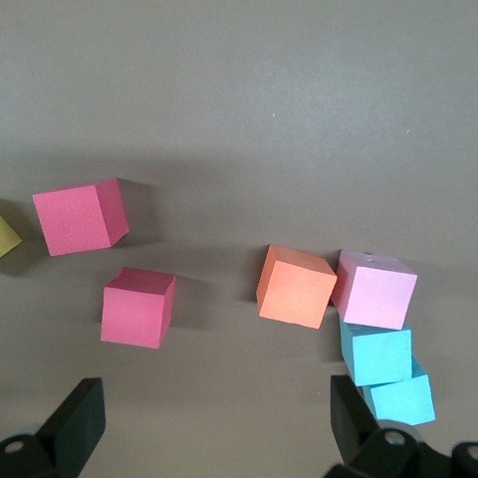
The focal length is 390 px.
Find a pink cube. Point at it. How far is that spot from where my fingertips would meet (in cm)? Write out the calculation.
Where the fingertips would meet: pixel (217, 380), depth ≈ 16.4 cm
Pink cube: pixel (83, 216), depth ≈ 35.1 cm
Ahead = object depth - fingertip depth = 35.1 - 16.4 = 18.7 cm
Right of the fingertips ≈ -13.6 cm
Down from the fingertips ≈ -8.2 cm
Straight-line distance = √(ahead² + right² + down²) = √(18.7² + (-13.6)² + (-8.2)²) = 24.5 cm
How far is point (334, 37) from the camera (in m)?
0.364
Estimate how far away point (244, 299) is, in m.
0.436
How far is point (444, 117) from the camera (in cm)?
38.2
